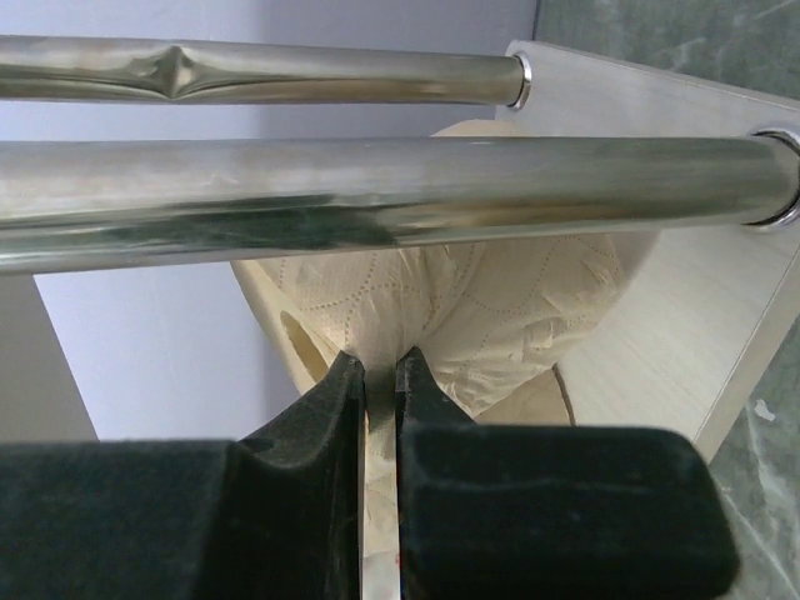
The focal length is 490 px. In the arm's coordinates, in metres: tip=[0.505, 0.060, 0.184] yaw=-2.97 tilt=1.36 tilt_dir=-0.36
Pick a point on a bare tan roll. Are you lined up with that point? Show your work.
Bare tan roll: pixel (500, 313)
Where the gripper would land if it went straight down: (691, 319)
Offset right in the picture ≈ -0.009 m
Offset up in the picture ≈ 0.006 m
Picture right, in the arm's axes = (cos(yaw), sin(yaw)) = (cos(-2.97), sin(-2.97)) = (-0.985, -0.171)
Picture up, in the arm's axes = (-sin(yaw), cos(yaw)) = (0.171, -0.985)
Move = offset right × picture right + offset up × picture up = -0.009 × (-0.985, -0.171) + 0.006 × (0.171, -0.985) = (0.010, -0.004) m
New position = tip + move = (0.505, 0.060) + (0.010, -0.004) = (0.515, 0.056) m
Distance to move = √(0.010² + (-0.004)²) = 0.011 m
Lined up (within 0.02 m)? 0.011 < 0.02, so yes
